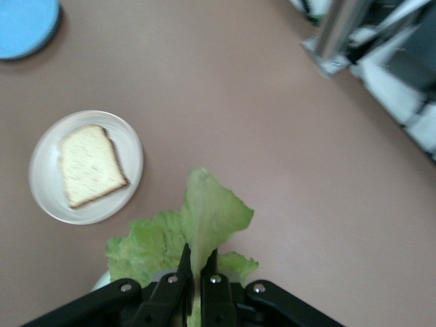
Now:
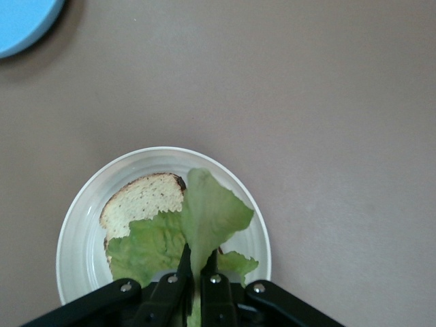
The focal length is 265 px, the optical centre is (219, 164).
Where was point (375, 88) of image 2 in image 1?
[212, 89]
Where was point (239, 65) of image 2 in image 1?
[146, 72]
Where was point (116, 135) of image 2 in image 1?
[75, 106]
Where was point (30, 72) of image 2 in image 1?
[28, 67]
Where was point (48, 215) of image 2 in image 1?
[29, 147]
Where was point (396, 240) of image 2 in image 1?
[209, 164]
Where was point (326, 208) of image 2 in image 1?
[178, 147]
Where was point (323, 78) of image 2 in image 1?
[187, 82]
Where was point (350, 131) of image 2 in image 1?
[196, 110]
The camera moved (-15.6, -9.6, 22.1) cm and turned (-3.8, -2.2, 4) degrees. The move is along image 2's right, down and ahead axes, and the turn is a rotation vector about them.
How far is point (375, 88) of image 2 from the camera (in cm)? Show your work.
In image 1: (212, 89)
Lens distortion: small
Without the rotation = (212, 89) rotated by (3.8, 2.2, -4) degrees = (216, 70)
Parallax in x = 216 - 375 = -159 px
Pixels from centre = 216 - 219 = -3 px
Depth = (focal length * move right - pixels from centre * move ahead) / parallax = (265 * (-15.6) - (-3) * 22.1) / (-159) = (-4134 - (-66.3)) / (-159) = -4067.7 / (-159) = 25.6 cm
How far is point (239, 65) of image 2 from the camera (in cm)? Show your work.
In image 1: (146, 72)
Lens distortion: small
Without the rotation = (146, 72) rotated by (3.8, 2.2, -4) degrees = (148, 58)
Parallax in x = 148 - 239 = -91 px
Pixels from centre = 148 - 219 = -71 px
Depth = (focal length * move right - pixels from centre * move ahead) / parallax = (265 * (-15.6) - (-71) * 22.1) / (-91) = (-4134 - (-1569.1)) / (-91) = -2564.9 / (-91) = 28.2 cm
